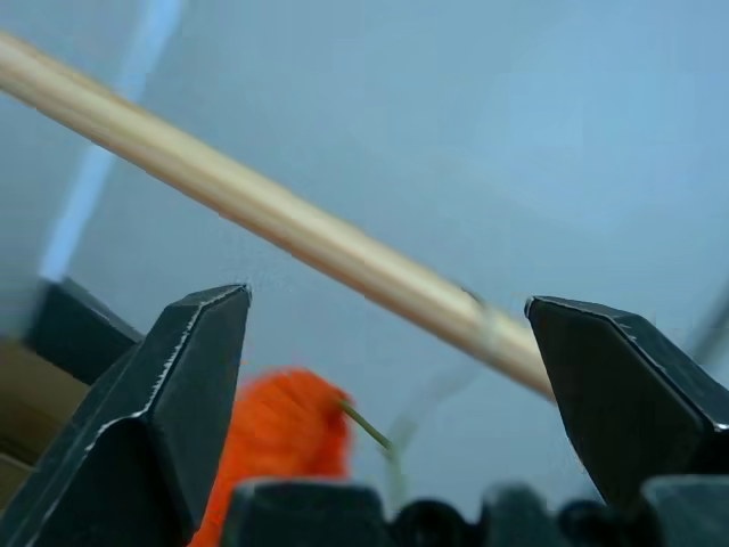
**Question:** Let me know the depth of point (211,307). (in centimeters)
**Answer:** 8.1 cm

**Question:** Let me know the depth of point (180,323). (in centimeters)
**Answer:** 7.5 cm

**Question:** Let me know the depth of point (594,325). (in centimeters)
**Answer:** 8.1 cm

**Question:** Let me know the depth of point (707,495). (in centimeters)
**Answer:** 5.2 cm

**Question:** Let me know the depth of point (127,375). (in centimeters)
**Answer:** 6.4 cm

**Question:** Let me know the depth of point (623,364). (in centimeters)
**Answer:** 7.3 cm

